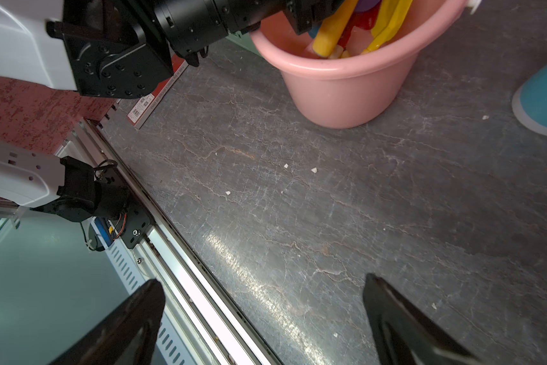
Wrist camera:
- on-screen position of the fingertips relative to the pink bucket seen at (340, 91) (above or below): below
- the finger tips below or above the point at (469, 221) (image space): below
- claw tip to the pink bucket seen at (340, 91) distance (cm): 21.1
